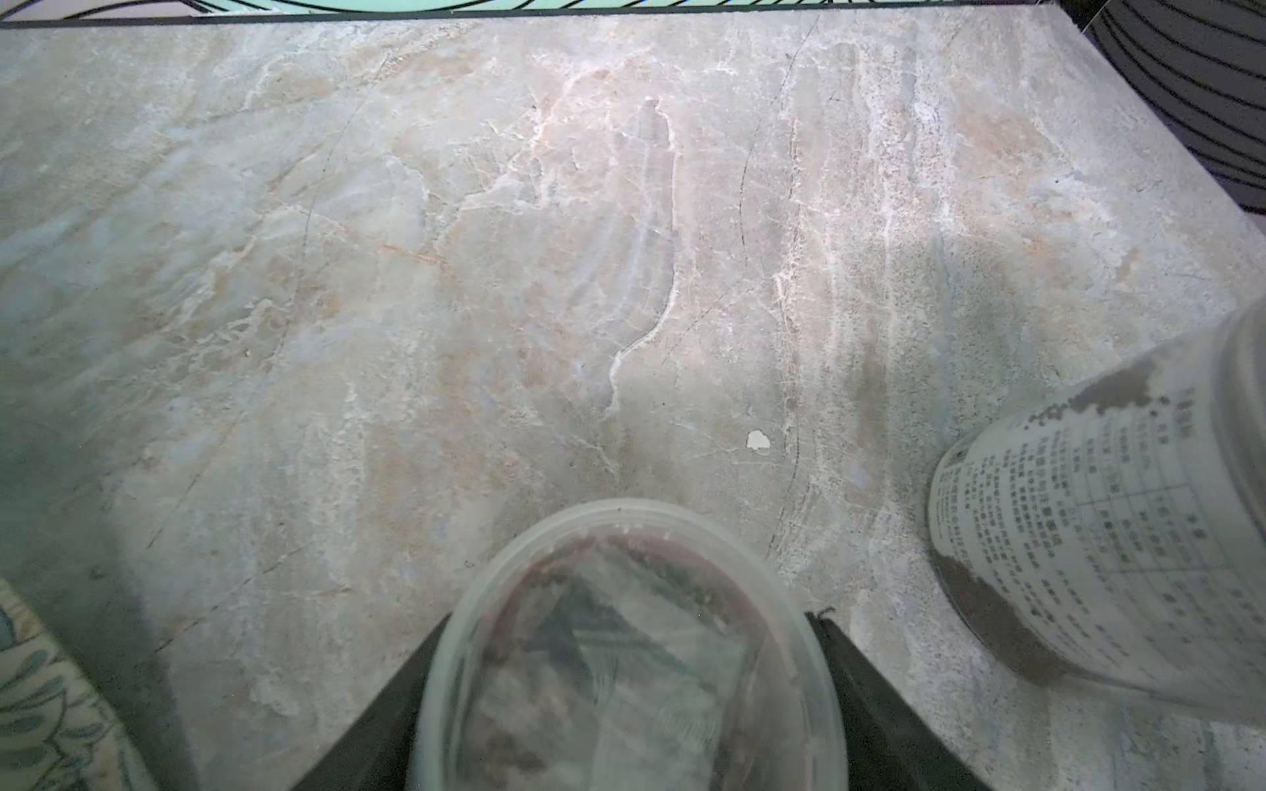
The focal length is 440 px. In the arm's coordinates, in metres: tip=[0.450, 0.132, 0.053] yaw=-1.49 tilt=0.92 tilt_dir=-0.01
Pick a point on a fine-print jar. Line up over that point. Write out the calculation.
Fine-print jar: at (1096, 521)
Where the gripper would land: (630, 638)
Offset right in the image ≈ 0.105 m
Offset up in the image ≈ 0.025 m
Image right, in the arm's axes = (cos(yaw), sin(yaw)) = (cos(-1.49), sin(-1.49)) = (0.081, -0.997)
Image up, in the arm's axes = (-sin(yaw), cos(yaw)) = (0.997, 0.081)
Move = offset right × image right + offset up × image up = 0.105 × (0.081, -0.997) + 0.025 × (0.997, 0.081) = (0.033, -0.103) m
Goal = tip + move = (0.450, 0.132) + (0.033, -0.103) = (0.483, 0.029) m
Length of the move = √(0.033² + (-0.103)²) = 0.108 m
Lined up already (within 0.02 m)? 0.108 ≥ 0.02, so no
